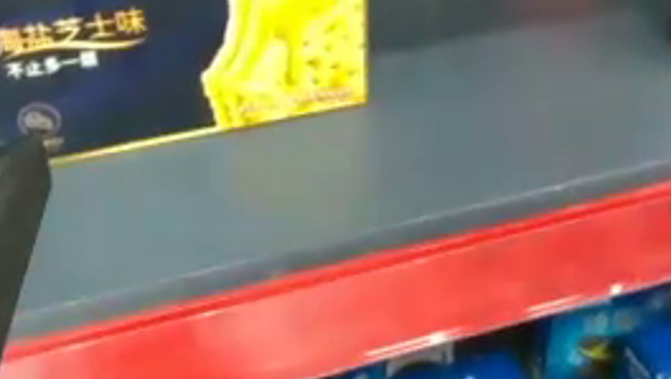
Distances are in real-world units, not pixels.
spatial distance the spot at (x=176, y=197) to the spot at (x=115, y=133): 4.6 centimetres
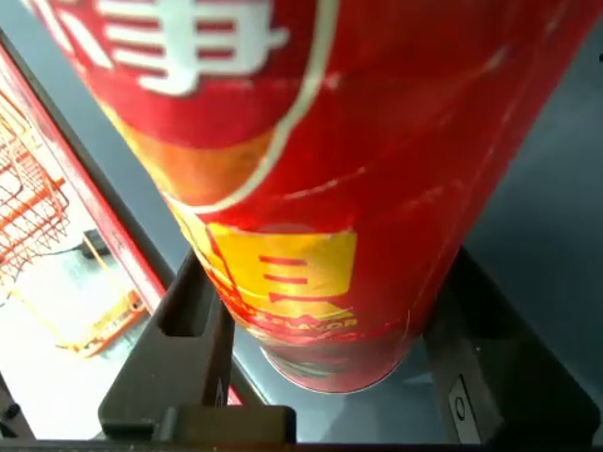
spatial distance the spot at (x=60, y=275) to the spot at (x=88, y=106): 107.3 centimetres
